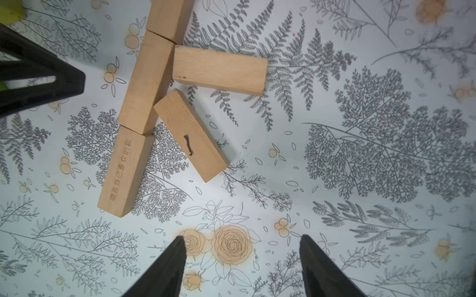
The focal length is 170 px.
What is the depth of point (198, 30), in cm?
14.5
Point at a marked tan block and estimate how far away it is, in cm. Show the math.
Pixel: (174, 109)
Edge pixels: (165, 96), (218, 173)
Span in the image = √((218 − 165)² + (173 − 96)²) = 93 px
Real span ≈ 7.5 cm
Distance from the camera = focal length × real span ÷ span in the image = 170 × 7.5 ÷ 93 = 13.7 cm
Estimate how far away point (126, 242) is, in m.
0.169
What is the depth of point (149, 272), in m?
0.071
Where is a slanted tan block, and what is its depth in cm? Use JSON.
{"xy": [151, 78], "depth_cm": 13.7}
